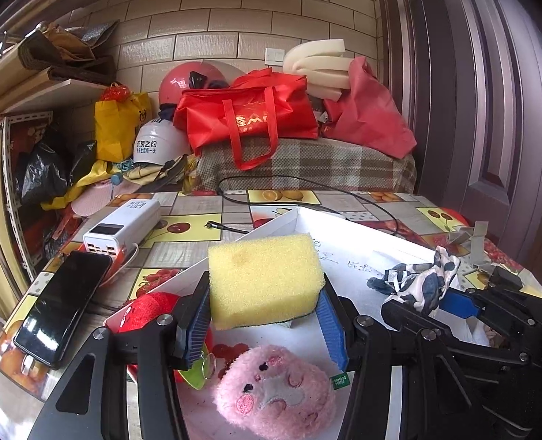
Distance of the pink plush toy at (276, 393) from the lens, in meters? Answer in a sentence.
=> The z-distance from the camera to the pink plush toy at (276, 393) is 0.093 m.
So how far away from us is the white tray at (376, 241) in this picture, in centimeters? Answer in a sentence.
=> The white tray at (376, 241) sits 28.7 cm from the camera.
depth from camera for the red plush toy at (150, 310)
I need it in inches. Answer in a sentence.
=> From the lens, the red plush toy at (150, 310) is about 4.6 in away.
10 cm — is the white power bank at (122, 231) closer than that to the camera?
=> Nope
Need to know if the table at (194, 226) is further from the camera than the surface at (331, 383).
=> Yep
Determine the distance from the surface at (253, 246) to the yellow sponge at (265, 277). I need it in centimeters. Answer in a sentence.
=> In the real scene, the surface at (253, 246) and the yellow sponge at (265, 277) are separated by 1.8 cm, point to point.
